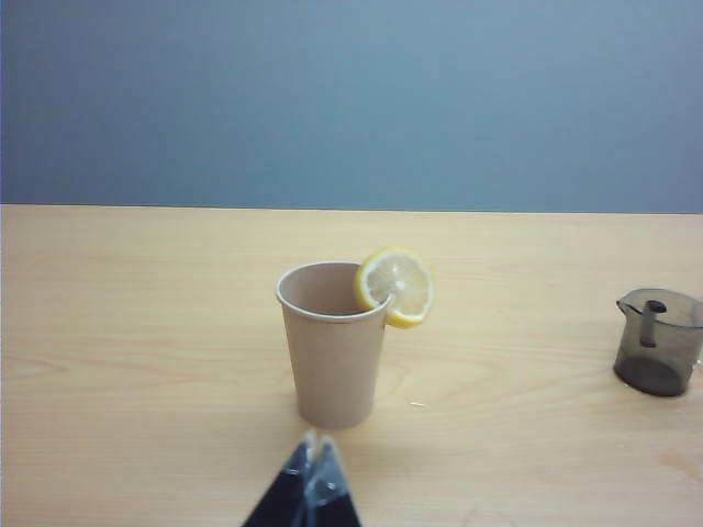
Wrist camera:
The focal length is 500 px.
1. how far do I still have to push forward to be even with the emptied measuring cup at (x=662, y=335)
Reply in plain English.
The approach depth from the fingertips to the emptied measuring cup at (x=662, y=335) is about 0.217 meters.
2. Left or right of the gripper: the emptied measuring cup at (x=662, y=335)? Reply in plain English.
The emptied measuring cup at (x=662, y=335) is positioned to the gripper's right.
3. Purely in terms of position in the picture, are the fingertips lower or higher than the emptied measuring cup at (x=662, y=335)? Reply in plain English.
In the picture, the fingertips appear lower than the emptied measuring cup at (x=662, y=335).
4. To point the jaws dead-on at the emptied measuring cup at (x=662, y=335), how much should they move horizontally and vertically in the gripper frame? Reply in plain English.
The sideways and vertical offset from the gripper's axis to the emptied measuring cup at (x=662, y=335) is 0.216 meters to the right and 0.131 meters down.
